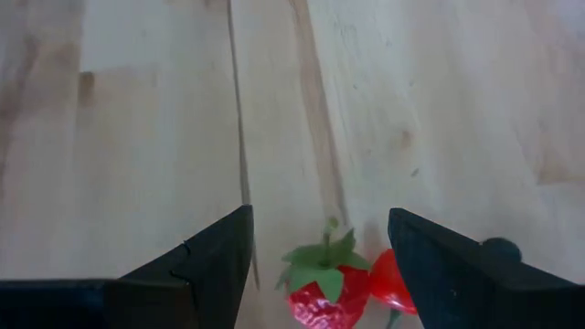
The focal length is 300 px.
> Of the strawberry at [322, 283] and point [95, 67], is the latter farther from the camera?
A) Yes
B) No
A
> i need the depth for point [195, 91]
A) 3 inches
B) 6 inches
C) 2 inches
B
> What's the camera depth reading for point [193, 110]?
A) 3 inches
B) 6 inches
B
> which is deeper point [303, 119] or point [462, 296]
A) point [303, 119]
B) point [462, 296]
A
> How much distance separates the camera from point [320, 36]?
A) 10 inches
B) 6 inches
B
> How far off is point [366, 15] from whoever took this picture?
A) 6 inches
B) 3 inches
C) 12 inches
A
